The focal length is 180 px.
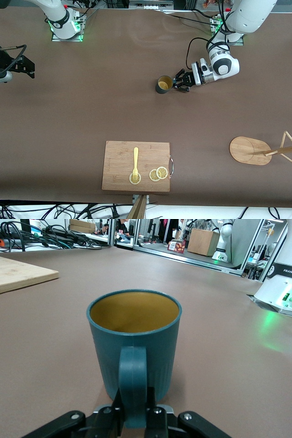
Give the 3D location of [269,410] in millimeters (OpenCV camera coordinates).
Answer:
(145, 96, 209)

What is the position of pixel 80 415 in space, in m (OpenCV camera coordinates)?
(-0.043, 0.054, 0.112)

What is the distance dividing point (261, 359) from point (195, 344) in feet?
0.396

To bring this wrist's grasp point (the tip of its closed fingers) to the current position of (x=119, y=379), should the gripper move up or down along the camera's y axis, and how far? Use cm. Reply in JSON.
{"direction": "up", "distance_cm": 3.1}

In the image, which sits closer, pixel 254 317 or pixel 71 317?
pixel 71 317

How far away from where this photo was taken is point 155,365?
0.478 ft

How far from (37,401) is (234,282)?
1.085 metres

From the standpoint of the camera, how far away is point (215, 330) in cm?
38.3

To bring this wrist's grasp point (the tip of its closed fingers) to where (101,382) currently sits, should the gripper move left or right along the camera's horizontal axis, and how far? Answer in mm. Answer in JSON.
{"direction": "left", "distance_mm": 42}

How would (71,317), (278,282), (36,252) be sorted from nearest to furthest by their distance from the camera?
(71,317) < (278,282) < (36,252)

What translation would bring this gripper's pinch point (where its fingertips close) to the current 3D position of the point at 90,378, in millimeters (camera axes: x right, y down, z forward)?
(-55, -7, 37)

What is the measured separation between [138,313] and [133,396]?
9.6cm

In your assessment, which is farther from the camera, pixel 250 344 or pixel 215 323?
pixel 215 323

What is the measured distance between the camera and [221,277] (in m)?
1.073

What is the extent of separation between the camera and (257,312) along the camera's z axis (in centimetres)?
56.3

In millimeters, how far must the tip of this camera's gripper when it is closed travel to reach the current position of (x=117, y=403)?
36

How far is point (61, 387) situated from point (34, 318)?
0.163 m

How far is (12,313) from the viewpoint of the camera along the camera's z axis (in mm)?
289

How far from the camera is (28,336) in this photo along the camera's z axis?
9.73 inches

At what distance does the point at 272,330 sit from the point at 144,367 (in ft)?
1.513

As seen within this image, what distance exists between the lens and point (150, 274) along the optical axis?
0.757 metres

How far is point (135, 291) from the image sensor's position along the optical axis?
0.598 ft

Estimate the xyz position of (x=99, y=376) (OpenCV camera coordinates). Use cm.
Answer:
(-5.6, 5.4, 20.6)

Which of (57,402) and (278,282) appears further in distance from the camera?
(278,282)

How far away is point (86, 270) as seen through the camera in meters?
0.623

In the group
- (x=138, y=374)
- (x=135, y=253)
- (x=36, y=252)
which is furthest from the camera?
(x=135, y=253)

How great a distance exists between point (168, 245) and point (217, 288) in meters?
1.848
